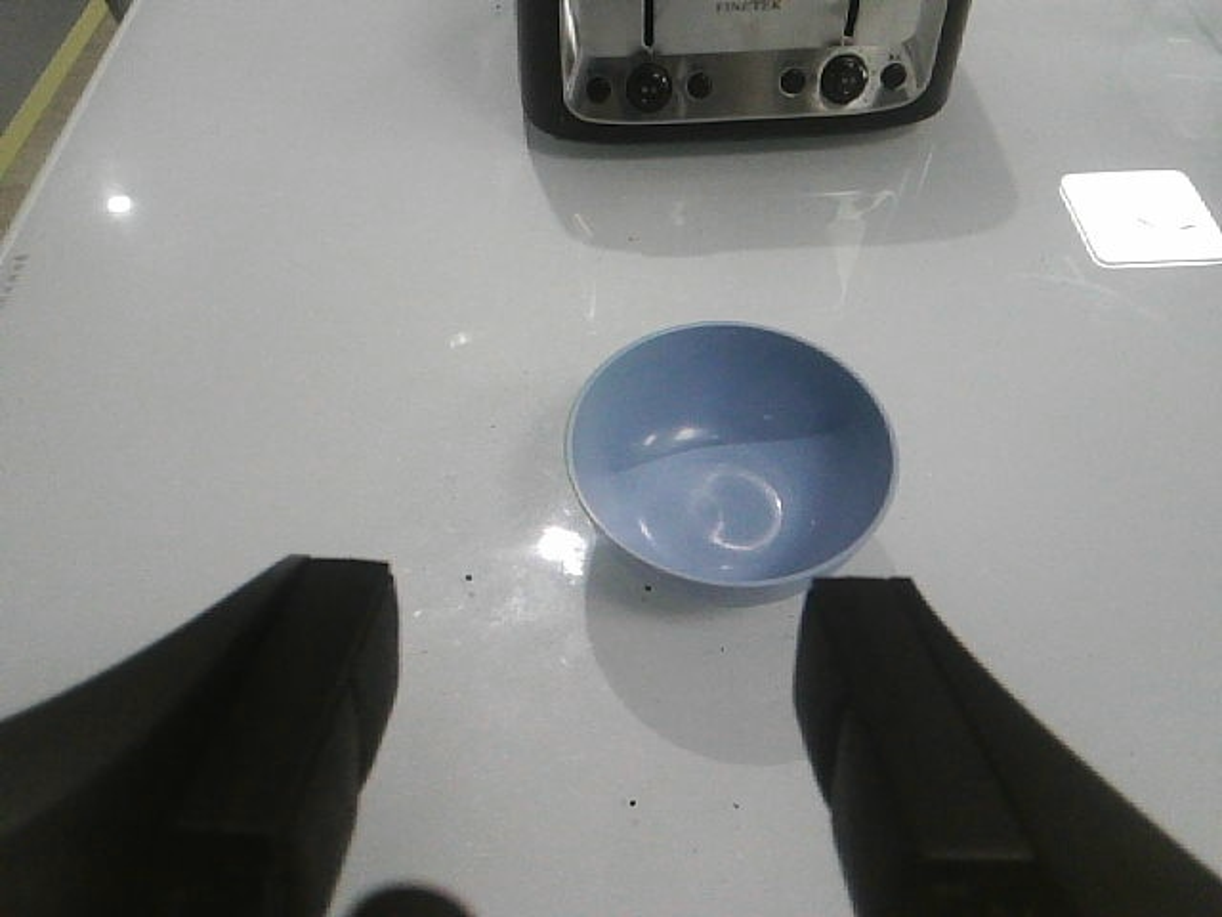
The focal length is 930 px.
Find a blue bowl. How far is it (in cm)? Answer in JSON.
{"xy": [732, 457], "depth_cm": 43.6}
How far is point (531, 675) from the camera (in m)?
0.379
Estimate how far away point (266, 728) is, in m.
0.085
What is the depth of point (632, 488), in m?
0.425
